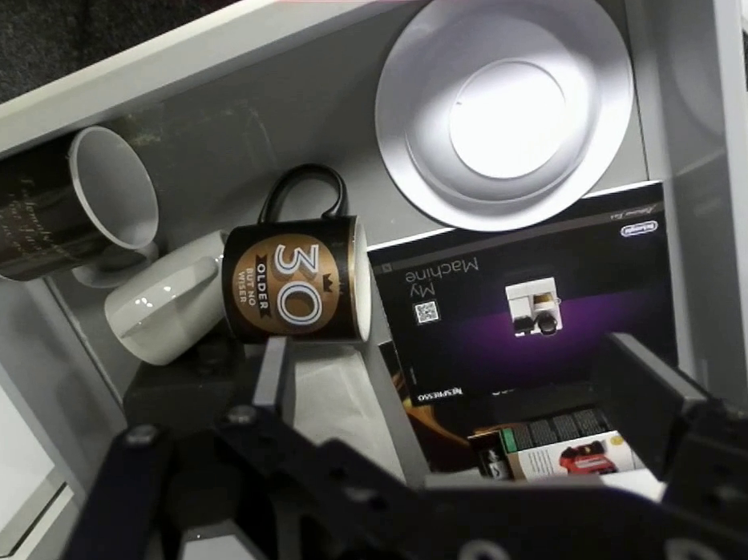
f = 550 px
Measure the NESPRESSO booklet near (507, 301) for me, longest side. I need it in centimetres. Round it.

21 cm.

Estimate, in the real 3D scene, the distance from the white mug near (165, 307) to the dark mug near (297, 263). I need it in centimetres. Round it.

That's roughly 11 cm.

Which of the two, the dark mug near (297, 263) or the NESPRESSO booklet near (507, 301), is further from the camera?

The NESPRESSO booklet.

